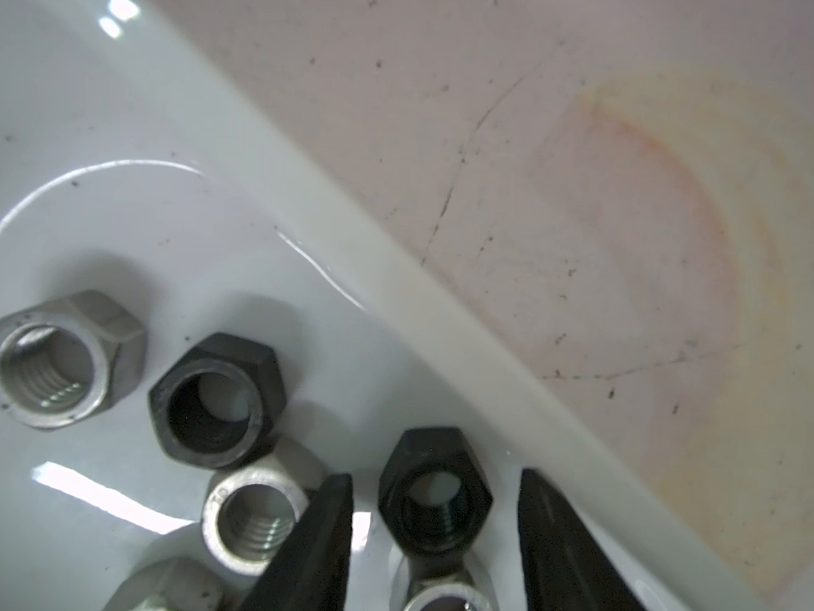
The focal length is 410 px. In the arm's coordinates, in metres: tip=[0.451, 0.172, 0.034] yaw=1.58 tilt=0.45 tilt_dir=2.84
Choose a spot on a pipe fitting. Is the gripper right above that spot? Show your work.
Pipe fitting: at (257, 498)
Going straight down, the gripper lands at: (429, 478)
Gap right in the image ≈ -0.042 m
Gap up in the image ≈ -0.002 m
Image right, in the arm's axes = (cos(yaw), sin(yaw)) = (cos(1.58), sin(1.58)) = (-0.009, 1.000)
Image up, in the arm's axes = (-sin(yaw), cos(yaw)) = (-1.000, -0.009)
Move = gap right × image right + gap up × image up = -0.042 × (-0.009, 1.000) + (-0.002) × (-1.000, -0.009) = (0.002, -0.042) m
Goal = tip + move = (0.451, 0.172) + (0.002, -0.042) = (0.453, 0.130) m
Length of the move = √(0.002² + (-0.042)²) = 0.042 m
Lined up (within 0.02 m)? 0.042 ≥ 0.02, so no
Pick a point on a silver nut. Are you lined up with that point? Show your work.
Silver nut: at (63, 358)
Going straight down, the gripper lands at: (429, 478)
Gap right in the image ≈ -0.081 m
Gap up in the image ≈ 0.032 m
Image right, in the arm's axes = (cos(yaw), sin(yaw)) = (cos(1.58), sin(1.58)) = (-0.009, 1.000)
Image up, in the arm's axes = (-sin(yaw), cos(yaw)) = (-1.000, -0.009)
Move = gap right × image right + gap up × image up = -0.081 × (-0.009, 1.000) + 0.032 × (-1.000, -0.009) = (-0.031, -0.081) m
Goal = tip + move = (0.451, 0.172) + (-0.031, -0.081) = (0.420, 0.091) m
Length of the move = √((-0.031)² + (-0.081)²) = 0.087 m
Lined up (within 0.02 m)? 0.087 ≥ 0.02, so no
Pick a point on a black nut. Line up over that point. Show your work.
Black nut: at (209, 440)
Going straight down, the gripper lands at: (429, 478)
Gap right in the image ≈ -0.050 m
Gap up in the image ≈ 0.014 m
Image right, in the arm's axes = (cos(yaw), sin(yaw)) = (cos(1.58), sin(1.58)) = (-0.009, 1.000)
Image up, in the arm's axes = (-sin(yaw), cos(yaw)) = (-1.000, -0.009)
Move = gap right × image right + gap up × image up = -0.050 × (-0.009, 1.000) + 0.014 × (-1.000, -0.009) = (-0.014, -0.050) m
Goal = tip + move = (0.451, 0.172) + (-0.014, -0.050) = (0.437, 0.122) m
Length of the move = √((-0.014)² + (-0.050)²) = 0.052 m
Lined up before moving (within 0.02 m)? 0.052 ≥ 0.02, so no
